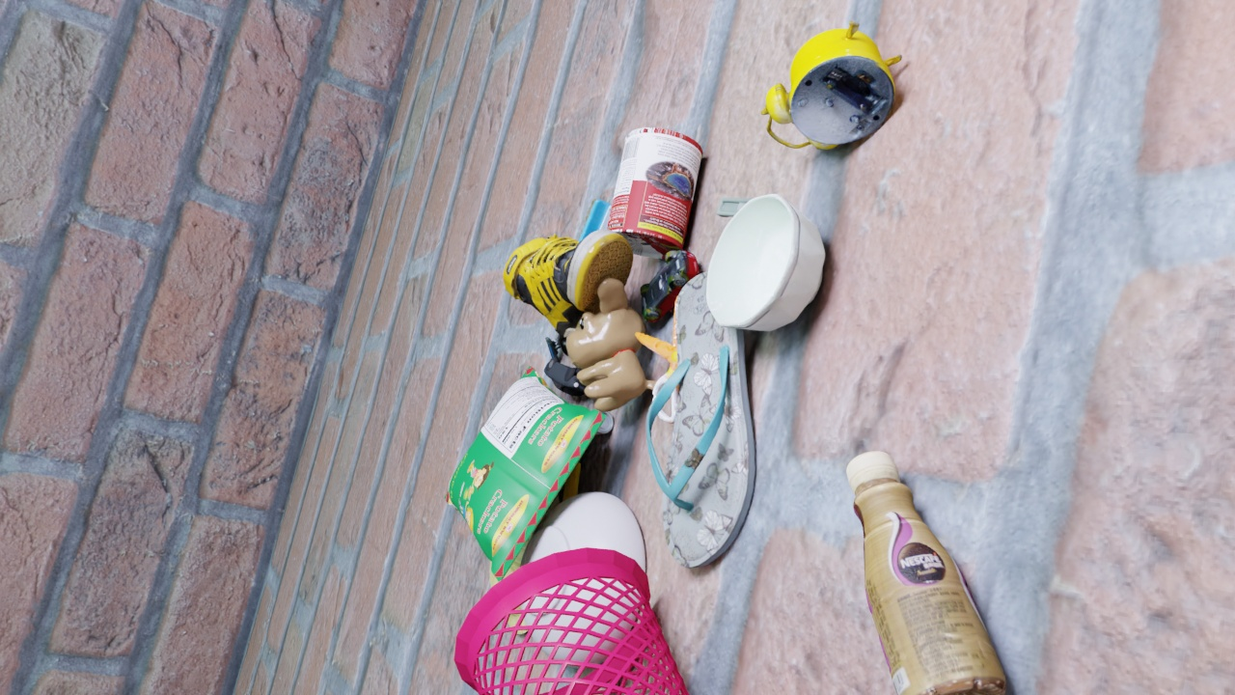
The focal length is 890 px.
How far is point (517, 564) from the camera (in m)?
1.04
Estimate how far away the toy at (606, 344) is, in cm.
93.0
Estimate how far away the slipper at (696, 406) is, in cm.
77.8
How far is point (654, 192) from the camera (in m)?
0.91
